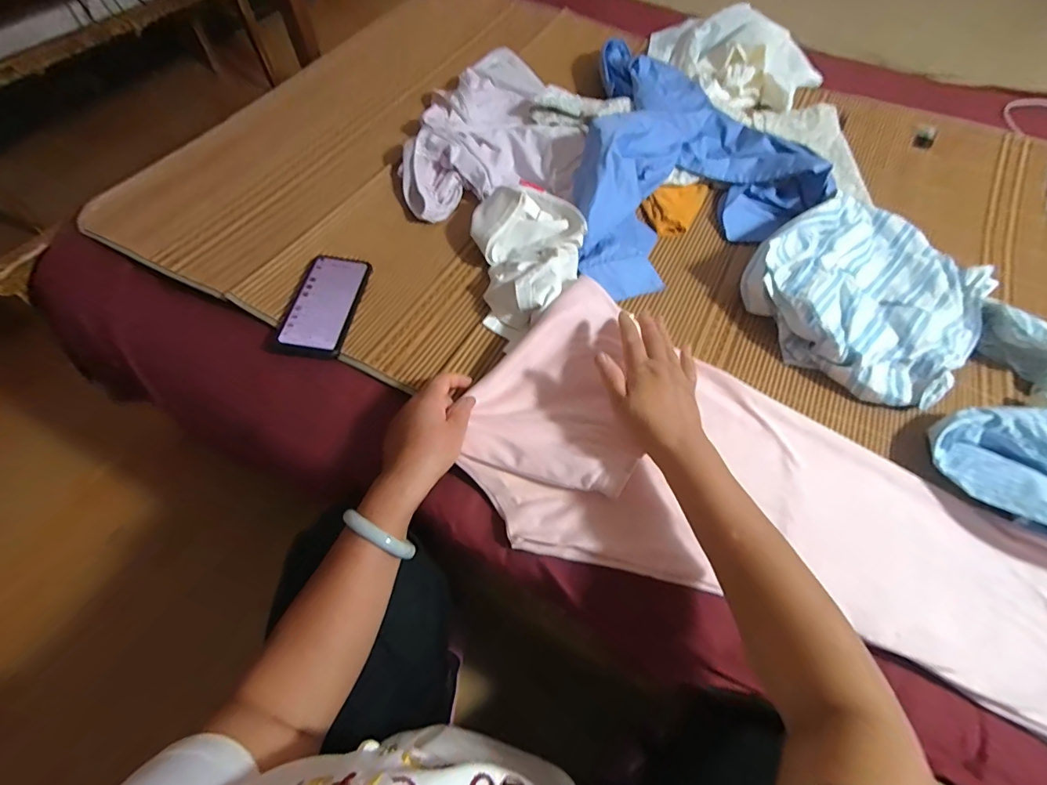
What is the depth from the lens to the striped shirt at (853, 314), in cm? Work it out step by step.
Edge pixels: (757, 246), (970, 354)
Physical size across the line of sight ≈ 32.5 cm
Size in the image = √((970 − 757)² + (354 − 246)²) = 239 px
Focal length ≈ 450 px
Depth = focal length × physical size / size in the image = 450 × 32.5 / 239 = 61.2 cm
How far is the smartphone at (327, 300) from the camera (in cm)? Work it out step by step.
Edge pixels: (341, 257), (300, 355)
Physical size across the line of sight ≈ 13.5 cm
Size in the image = √((341 − 300)² + (355 − 257)²) = 106 px
Depth = focal length × physical size / size in the image = 450 × 13.5 / 106 = 57.3 cm
